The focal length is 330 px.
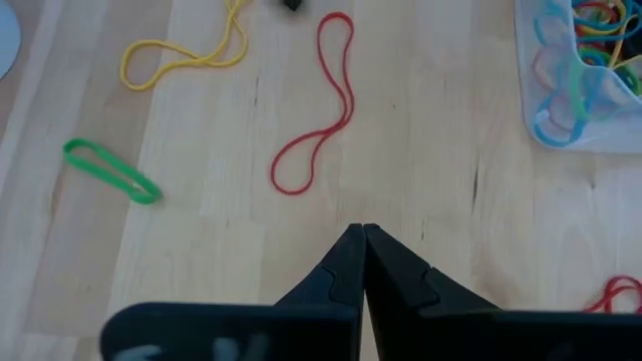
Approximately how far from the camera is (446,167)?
232mm

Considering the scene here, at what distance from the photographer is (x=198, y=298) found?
0.21 metres

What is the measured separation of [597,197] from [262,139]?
0.24m

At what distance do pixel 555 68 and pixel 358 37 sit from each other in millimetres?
142

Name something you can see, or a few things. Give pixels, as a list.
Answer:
- yellow band (186, 55)
- green band (110, 171)
- loose red band (335, 127)

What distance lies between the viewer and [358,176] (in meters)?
0.23

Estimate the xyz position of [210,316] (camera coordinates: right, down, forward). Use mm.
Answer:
(-12, 14, 35)

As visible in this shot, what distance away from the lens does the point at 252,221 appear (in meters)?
0.22

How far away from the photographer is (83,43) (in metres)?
0.24

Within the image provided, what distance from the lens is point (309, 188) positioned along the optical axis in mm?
224

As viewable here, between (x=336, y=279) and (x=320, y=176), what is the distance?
0.16m

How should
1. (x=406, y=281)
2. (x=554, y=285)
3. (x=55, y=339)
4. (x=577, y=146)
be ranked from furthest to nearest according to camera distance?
(x=577, y=146), (x=554, y=285), (x=55, y=339), (x=406, y=281)

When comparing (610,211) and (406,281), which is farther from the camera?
(610,211)

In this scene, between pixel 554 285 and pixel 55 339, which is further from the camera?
pixel 554 285

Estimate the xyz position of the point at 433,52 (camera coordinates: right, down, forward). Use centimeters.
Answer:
(8.5, -10.2, 25.1)

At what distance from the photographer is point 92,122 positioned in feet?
0.74

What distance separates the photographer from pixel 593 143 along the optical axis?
0.788 ft

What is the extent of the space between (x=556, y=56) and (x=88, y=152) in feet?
1.08
